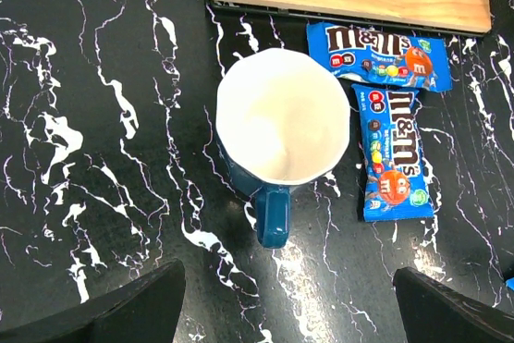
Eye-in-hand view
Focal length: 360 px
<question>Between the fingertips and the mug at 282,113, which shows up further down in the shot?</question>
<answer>the fingertips</answer>
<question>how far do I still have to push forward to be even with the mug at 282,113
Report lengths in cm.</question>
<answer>12.9 cm</answer>
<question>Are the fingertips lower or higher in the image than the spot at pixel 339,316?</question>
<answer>higher</answer>
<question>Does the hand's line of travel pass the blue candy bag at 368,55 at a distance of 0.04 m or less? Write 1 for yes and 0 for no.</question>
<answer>0</answer>
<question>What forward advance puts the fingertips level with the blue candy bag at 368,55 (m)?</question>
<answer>0.249 m</answer>
